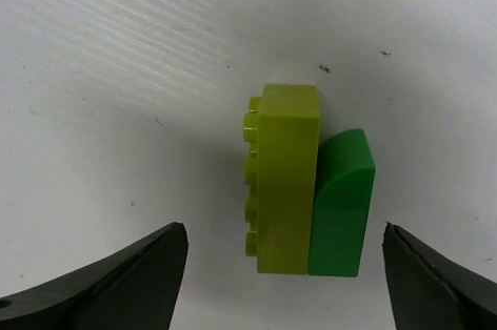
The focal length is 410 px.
<question>Is the green brick located at (x=341, y=204) aligned with the gripper's forward direction to within 5 centimetres? Reply YES or NO.</question>
<answer>YES</answer>
<question>Measured perpendicular to the gripper's pointing axis, is the lime brick located at (x=285, y=179) at most 5 centimetres away? Reply YES or NO.</question>
<answer>YES</answer>
